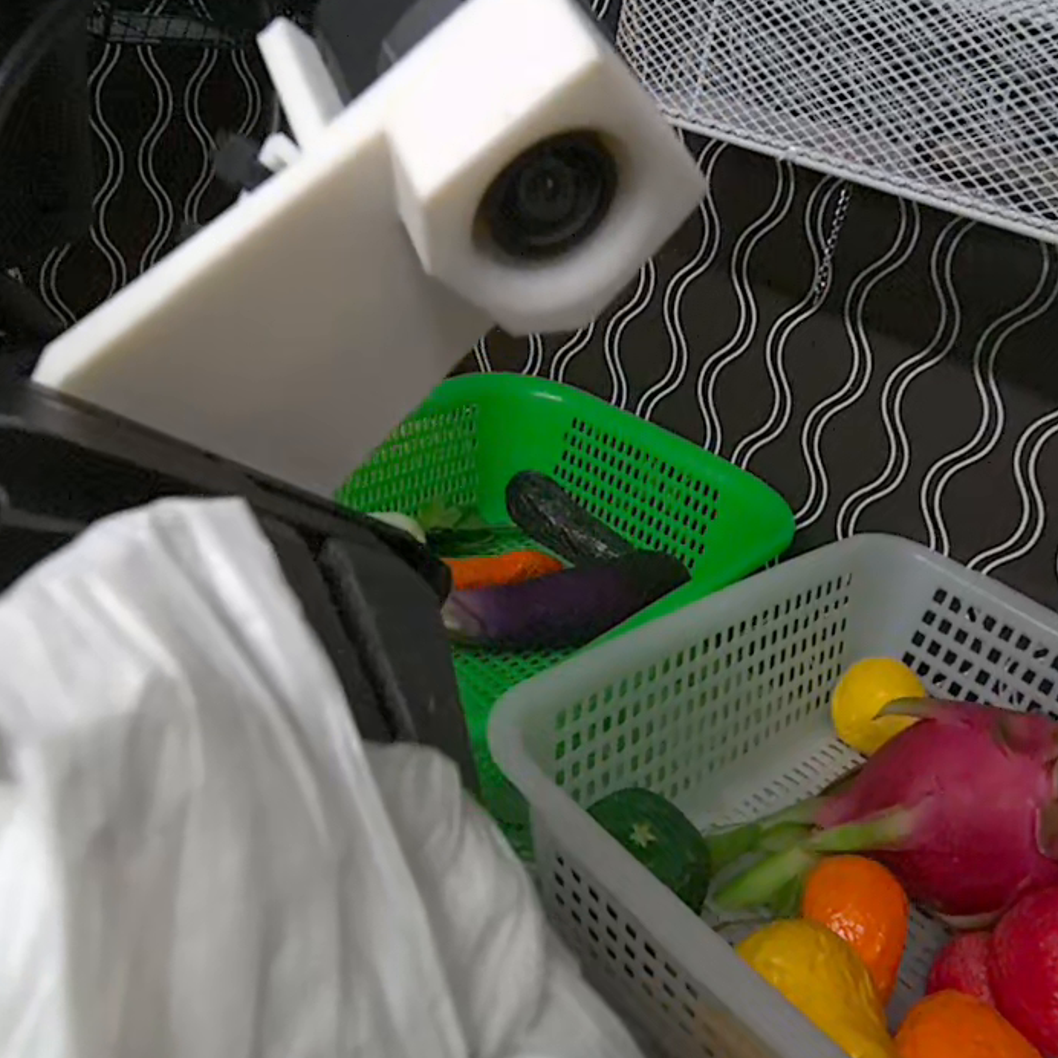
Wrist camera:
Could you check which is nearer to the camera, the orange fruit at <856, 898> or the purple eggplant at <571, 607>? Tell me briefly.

The orange fruit is in front.

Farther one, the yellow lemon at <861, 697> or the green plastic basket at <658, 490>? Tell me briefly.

The green plastic basket is further.

